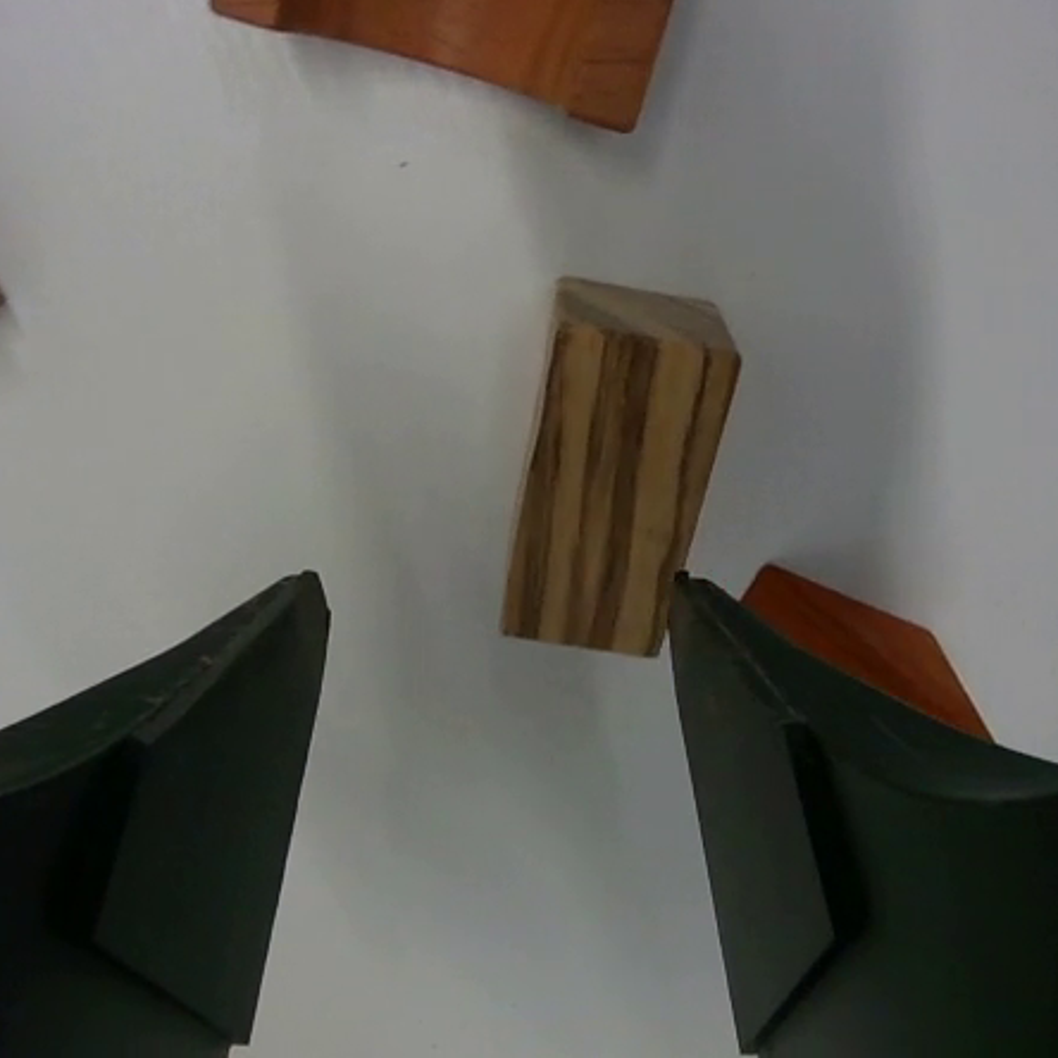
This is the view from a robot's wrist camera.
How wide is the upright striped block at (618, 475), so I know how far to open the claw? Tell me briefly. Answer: Close to 0.030 metres.
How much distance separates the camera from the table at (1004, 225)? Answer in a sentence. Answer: It's about 0.162 metres away.
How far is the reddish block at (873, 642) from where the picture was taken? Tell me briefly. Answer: Maybe 0.185 metres.
